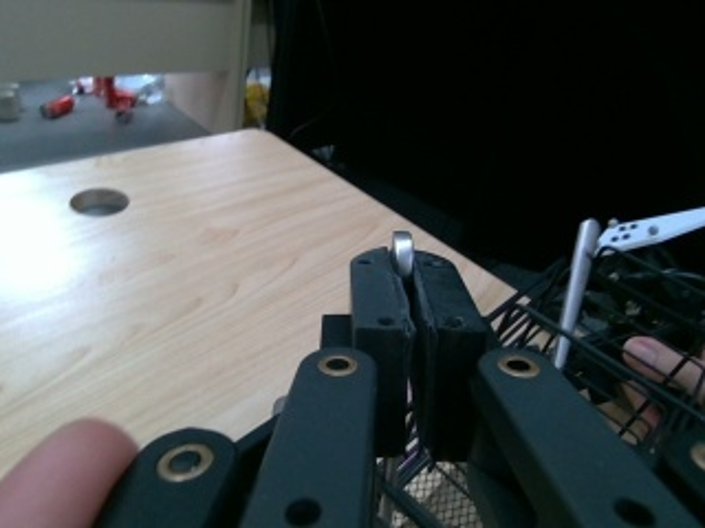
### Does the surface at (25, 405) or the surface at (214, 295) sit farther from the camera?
The surface at (214, 295)

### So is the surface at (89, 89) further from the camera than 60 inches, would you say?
Yes

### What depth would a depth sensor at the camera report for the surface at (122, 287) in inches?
About 14.3 inches

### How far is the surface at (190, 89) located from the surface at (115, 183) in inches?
About 72.8 inches

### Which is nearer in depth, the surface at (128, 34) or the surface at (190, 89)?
The surface at (128, 34)

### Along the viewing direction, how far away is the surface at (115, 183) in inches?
About 18.6 inches

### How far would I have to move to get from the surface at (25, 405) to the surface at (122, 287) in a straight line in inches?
About 4.4 inches

